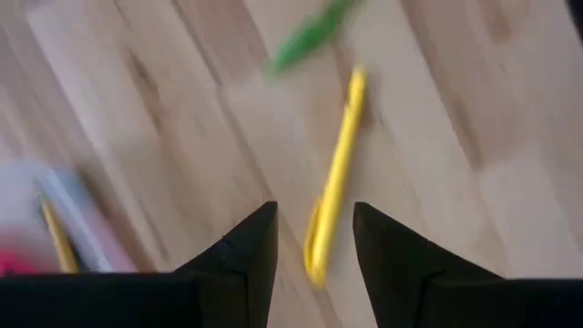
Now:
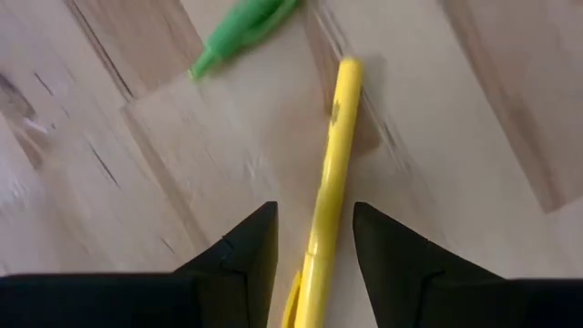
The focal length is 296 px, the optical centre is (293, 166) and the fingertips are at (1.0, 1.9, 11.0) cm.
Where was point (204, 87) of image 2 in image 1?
[270, 84]
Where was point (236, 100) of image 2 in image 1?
[289, 92]
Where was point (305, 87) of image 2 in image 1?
[330, 86]
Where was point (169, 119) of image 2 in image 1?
[246, 102]
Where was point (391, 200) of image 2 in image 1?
[380, 165]
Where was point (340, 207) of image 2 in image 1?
[347, 175]
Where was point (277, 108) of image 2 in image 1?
[313, 99]
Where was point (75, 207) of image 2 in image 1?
[181, 153]
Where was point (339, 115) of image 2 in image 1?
[350, 111]
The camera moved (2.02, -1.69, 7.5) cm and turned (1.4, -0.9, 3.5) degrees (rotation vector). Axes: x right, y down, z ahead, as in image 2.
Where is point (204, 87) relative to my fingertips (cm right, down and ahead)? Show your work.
In image 1: (270, 84)
Lens distortion: small
With the camera's turn undone = (270, 84) rotated by (-1.4, 0.9, -3.5) degrees = (270, 93)
Parallax in x = 270 - 204 = 66 px
Pixels from centre = 270 - 293 = -23 px
Depth = (focal length * move right - pixels from centre * move ahead) / parallax = (296 * 2.02 - (-23) * 7.5) / 66 = (597.92 - (-172.5)) / 66 = 770.42 / 66 = 11.7 cm
Right of the camera = (x - centre x) * depth / focal length = (204 - 293) * 11.7 / 296 = -3.5 cm
Down from the camera = (y - centre y) * depth / focal length = (87 - 166) * 11.7 / 296 = -3.1 cm
From the fingertips = (right, down, depth) - fingertips = (-3.5, -3.1, 11.7) - (1.0, 1.9, 11.0) = (-4.5, -5.0, 0.7) cm
Between the fingers? no
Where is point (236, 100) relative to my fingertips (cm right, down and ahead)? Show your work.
In image 1: (289, 92)
Lens distortion: small
With the camera's turn undone = (289, 92) rotated by (-1.4, 0.9, -3.5) degrees = (289, 100)
Parallax in x = 289 - 236 = 53 px
Pixels from centre = 289 - 293 = -4 px
Depth = (focal length * move right - pixels from centre * move ahead) / parallax = (296 * 2.02 - (-4) * 7.5) / 53 = (597.92 - (-30)) / 53 = 627.92 / 53 = 11.8 cm
Right of the camera = (x - centre x) * depth / focal length = (236 - 293) * 11.8 / 296 = -2.3 cm
Down from the camera = (y - centre y) * depth / focal length = (100 - 166) * 11.8 / 296 = -2.6 cm
From the fingertips = (right, down, depth) - fingertips = (-2.3, -2.6, 11.8) - (1.0, 1.9, 11.0) = (-3.3, -4.5, 0.8) cm
Between the fingers? no
